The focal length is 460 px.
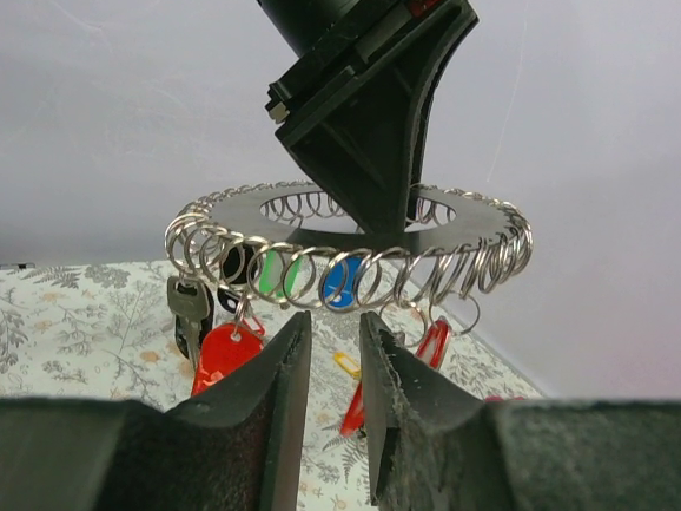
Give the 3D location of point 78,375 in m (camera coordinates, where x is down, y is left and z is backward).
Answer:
(0.130, 0.283, -0.490)

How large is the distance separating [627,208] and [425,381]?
651 millimetres

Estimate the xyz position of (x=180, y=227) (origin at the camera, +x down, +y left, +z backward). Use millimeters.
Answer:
(-11, 60, -174)

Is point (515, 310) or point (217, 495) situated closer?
point (217, 495)

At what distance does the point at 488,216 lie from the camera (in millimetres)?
195

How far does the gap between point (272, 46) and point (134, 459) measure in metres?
0.777

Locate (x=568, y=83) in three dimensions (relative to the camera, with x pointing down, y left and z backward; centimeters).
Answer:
(-25.0, -33.1, -67.0)

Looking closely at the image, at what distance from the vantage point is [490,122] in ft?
2.555

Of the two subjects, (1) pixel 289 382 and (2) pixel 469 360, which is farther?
(2) pixel 469 360

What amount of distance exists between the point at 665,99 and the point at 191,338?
64.0cm

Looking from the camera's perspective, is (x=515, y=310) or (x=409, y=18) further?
(x=515, y=310)

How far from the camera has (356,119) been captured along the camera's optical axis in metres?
0.216

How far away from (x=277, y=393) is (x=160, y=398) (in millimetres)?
469

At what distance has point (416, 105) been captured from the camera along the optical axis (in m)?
0.208

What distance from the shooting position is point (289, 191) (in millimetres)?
243

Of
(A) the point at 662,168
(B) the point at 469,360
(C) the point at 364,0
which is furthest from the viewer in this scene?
(B) the point at 469,360

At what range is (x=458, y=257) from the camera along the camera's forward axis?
0.502ft

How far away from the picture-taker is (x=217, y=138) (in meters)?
0.752

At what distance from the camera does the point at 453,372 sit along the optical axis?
0.687 meters

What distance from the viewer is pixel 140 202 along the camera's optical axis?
0.736m

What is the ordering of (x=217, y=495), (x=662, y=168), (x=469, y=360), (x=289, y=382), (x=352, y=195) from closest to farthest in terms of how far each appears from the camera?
(x=217, y=495), (x=289, y=382), (x=352, y=195), (x=662, y=168), (x=469, y=360)

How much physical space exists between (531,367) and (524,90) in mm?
441

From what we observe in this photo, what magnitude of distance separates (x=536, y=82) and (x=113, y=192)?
0.672 metres
